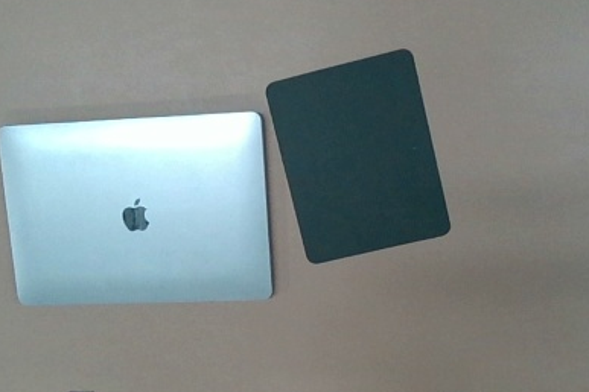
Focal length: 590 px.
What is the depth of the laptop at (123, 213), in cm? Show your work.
Real size ~ 30.2 cm
Opposite edges: (8, 220), (264, 205)
Apparent size = sqrt((264 - 8)**2 + (220 - 205)**2) = 256 px
Distance = focal length * real size / apparent size = 590 * 30.2 / 256 = 69.6 cm
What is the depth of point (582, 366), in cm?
66.5
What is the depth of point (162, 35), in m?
0.649
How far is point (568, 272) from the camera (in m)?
0.653
